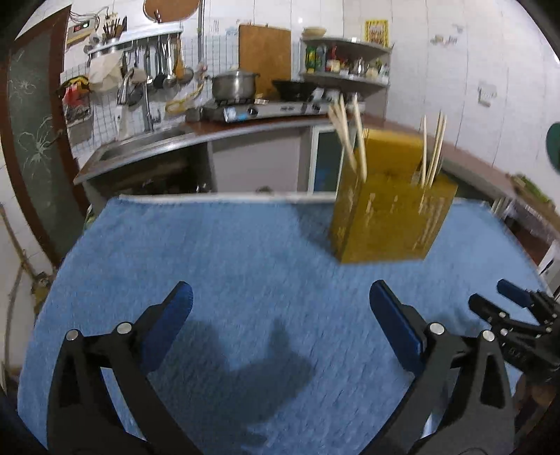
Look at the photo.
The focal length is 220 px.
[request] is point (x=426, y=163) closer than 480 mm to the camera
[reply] yes
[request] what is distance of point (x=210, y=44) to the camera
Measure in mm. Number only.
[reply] 985
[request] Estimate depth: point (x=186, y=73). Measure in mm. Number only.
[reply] 985
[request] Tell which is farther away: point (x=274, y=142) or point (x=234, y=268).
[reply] point (x=274, y=142)
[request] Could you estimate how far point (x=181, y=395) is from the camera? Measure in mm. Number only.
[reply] 140
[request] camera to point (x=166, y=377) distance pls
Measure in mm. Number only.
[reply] 152
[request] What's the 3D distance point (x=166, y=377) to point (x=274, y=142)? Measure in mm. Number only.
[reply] 1128
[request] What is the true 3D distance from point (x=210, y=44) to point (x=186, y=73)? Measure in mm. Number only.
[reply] 273
